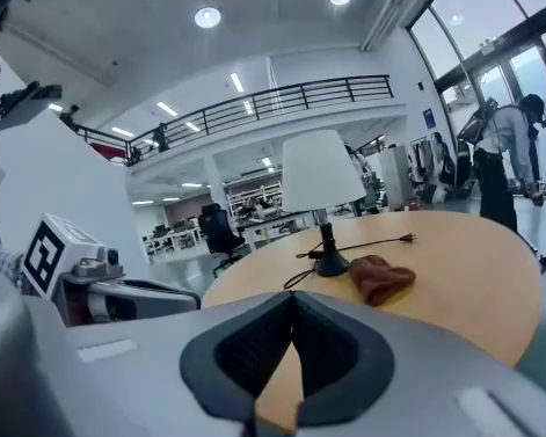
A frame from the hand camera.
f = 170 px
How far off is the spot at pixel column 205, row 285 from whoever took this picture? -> 2.36 meters
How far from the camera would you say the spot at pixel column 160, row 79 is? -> 3.09 meters
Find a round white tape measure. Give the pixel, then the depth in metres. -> I can't answer that: there isn't a round white tape measure in the photo.
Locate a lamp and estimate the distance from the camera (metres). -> column 321, row 176, 0.34 meters
